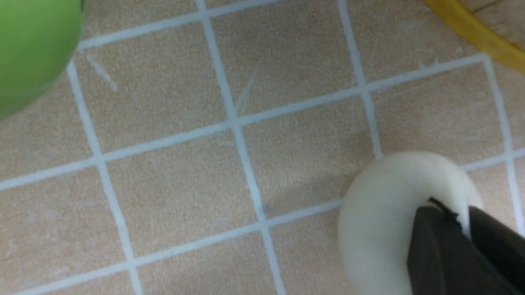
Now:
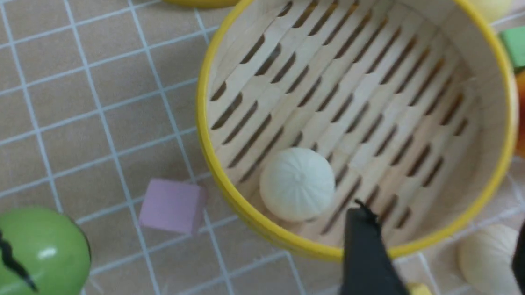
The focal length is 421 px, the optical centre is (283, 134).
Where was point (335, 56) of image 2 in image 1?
out of view
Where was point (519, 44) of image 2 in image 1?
out of view
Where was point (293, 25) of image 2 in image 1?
out of view
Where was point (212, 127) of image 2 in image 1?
out of view
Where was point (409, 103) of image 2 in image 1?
out of view
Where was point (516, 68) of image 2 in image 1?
out of view
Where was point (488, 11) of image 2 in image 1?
out of view
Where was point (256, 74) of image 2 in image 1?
out of view
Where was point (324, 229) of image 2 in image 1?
out of view
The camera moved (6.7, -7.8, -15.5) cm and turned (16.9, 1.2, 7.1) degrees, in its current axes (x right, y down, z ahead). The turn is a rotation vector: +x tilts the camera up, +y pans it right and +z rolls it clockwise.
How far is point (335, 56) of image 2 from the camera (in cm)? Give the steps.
Match in image 1: out of view, so can't triangulate
Depth by eye ≈ 32.9 cm
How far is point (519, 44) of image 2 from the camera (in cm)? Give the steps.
Match in image 1: out of view, so can't triangulate
Depth by eye ≈ 33.1 cm
